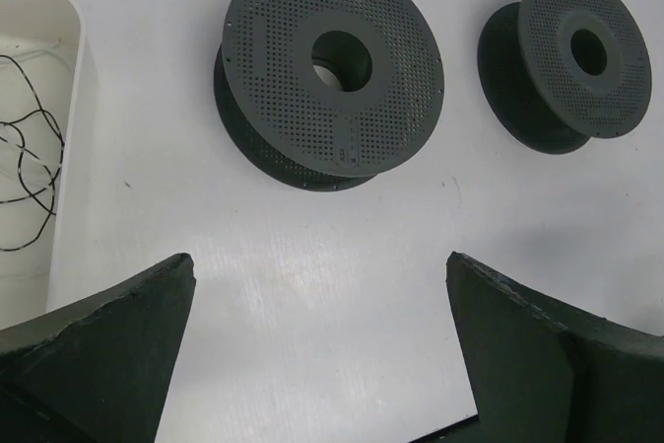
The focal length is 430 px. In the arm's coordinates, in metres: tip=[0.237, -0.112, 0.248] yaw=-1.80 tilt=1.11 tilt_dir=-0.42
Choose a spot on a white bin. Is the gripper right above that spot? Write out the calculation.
White bin: pixel (71, 117)
Where the gripper would land: (224, 290)
Error right in the picture ≈ -0.112 m
Error up in the picture ≈ 0.102 m
Picture right, in the arm's axes = (cos(yaw), sin(yaw)) = (cos(-1.80), sin(-1.80)) = (-0.227, -0.974)
Picture up, in the arm's axes = (-sin(yaw), cos(yaw)) = (0.974, -0.227)
Move = error right × picture right + error up × picture up = -0.112 × (-0.227, -0.974) + 0.102 × (0.974, -0.227) = (0.125, 0.086) m
Target = tip + move = (0.237, -0.112) + (0.125, 0.086) = (0.362, -0.026) m
Length of the move = √(0.125² + 0.086²) = 0.152 m
Lined up (within 0.02 m)? 0.152 ≥ 0.02, so no
